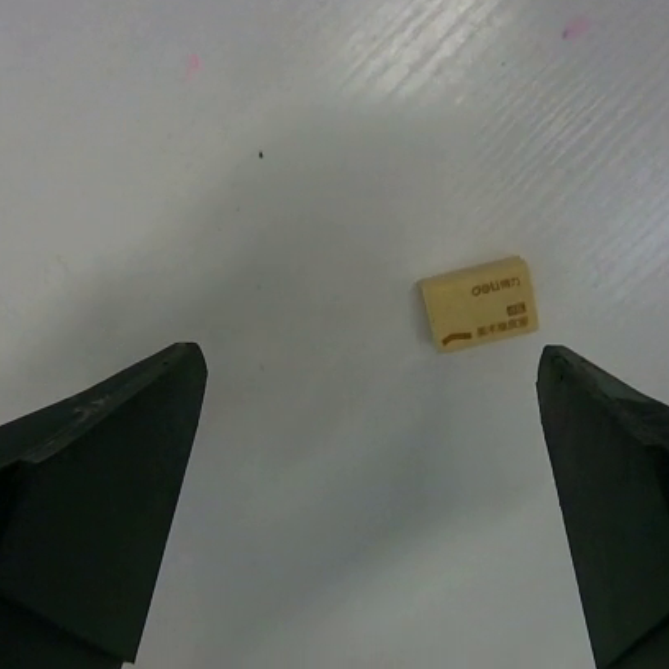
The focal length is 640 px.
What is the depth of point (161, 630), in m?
0.225
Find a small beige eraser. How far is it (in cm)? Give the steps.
Location: (477, 305)
Edge pixels: (428, 317), (532, 292)
Size in pixels = √((532 - 428)² + (317 - 292)²) = 107 px
Real size ≈ 3.2 cm
Depth = focal length × real size / size in pixels = 640 × 3.2 / 107 = 19.1 cm
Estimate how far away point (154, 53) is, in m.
0.179
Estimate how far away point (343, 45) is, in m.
0.181
